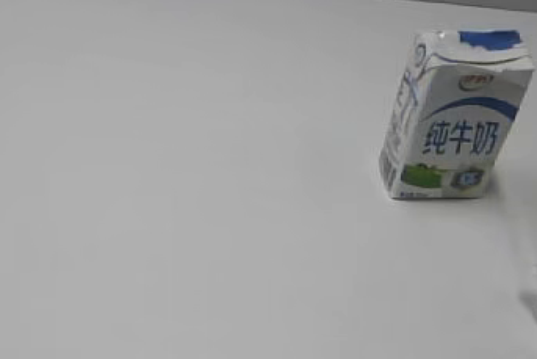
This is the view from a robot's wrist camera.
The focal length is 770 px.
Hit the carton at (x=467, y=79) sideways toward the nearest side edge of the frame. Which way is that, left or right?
right
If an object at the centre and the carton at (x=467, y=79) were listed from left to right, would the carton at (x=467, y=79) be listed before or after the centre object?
after
